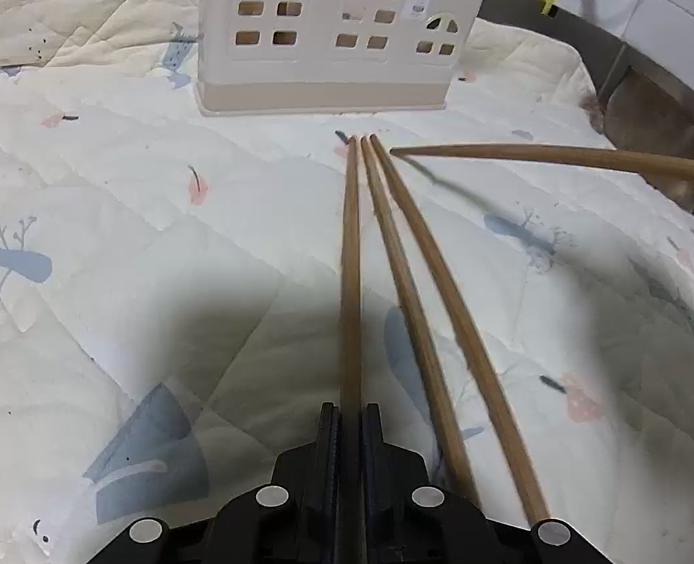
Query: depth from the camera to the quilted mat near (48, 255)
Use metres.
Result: 0.145 m
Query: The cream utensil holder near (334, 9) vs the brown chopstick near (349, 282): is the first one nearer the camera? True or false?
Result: False
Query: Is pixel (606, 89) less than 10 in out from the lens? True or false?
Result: False
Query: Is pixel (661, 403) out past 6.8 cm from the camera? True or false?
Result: True
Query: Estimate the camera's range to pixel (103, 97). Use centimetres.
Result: 23.6 cm
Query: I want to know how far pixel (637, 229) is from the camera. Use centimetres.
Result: 25.5 cm
